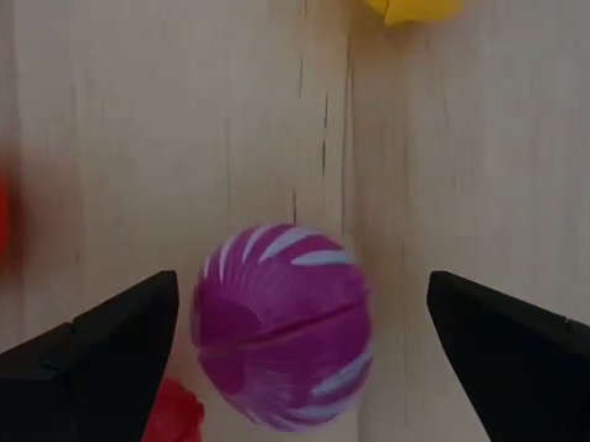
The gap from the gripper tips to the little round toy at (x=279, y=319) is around 23 mm.
